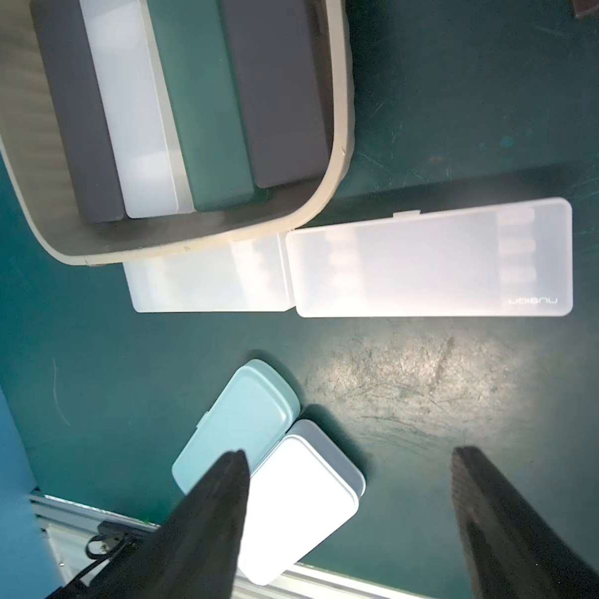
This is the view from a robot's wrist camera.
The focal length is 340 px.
The teal case at (254,413) lies roughly 26 cm from the fingertips.
